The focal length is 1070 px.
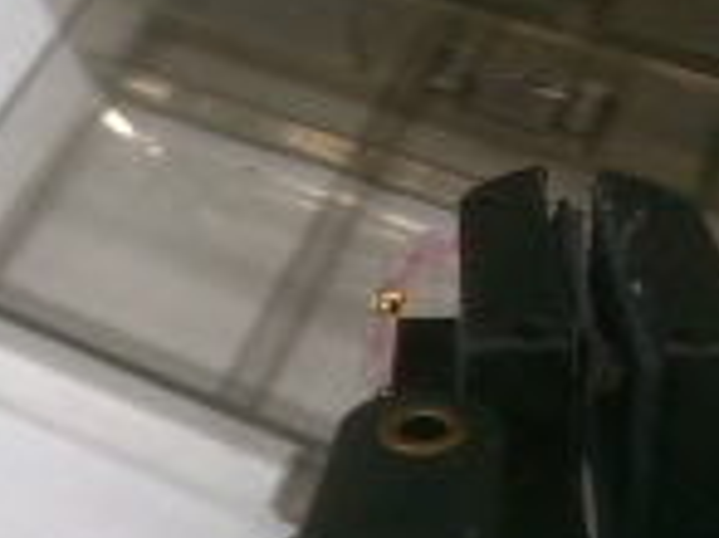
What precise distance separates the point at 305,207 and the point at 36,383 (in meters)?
0.07

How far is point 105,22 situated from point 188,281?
0.205ft

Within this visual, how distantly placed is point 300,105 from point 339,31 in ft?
0.18

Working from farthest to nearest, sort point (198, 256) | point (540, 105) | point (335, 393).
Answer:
point (198, 256) > point (335, 393) > point (540, 105)

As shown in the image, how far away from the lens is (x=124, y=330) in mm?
240

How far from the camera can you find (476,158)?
24.1cm

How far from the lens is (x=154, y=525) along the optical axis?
8.55 inches

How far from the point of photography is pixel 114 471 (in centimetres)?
22.4

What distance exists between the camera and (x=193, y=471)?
221 mm

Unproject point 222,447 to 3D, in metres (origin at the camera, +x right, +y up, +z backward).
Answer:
(-0.027, -0.036, -0.222)

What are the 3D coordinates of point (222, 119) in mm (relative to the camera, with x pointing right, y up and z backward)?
(-33, 36, -261)

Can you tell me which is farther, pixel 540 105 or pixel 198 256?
pixel 198 256

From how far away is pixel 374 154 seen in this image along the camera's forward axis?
24.9cm

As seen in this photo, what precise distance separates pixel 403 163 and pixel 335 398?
0.190ft

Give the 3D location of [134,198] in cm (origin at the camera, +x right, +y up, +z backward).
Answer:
(-5.2, 1.7, -25.5)

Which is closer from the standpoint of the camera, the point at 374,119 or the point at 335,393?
the point at 335,393

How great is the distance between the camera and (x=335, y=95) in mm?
258

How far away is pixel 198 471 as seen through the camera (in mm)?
221

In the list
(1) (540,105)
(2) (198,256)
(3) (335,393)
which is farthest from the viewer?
(2) (198,256)

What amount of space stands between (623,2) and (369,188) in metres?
0.09

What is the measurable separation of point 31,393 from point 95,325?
1.9 cm

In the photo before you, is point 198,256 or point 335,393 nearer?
point 335,393

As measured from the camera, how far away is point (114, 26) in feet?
0.81
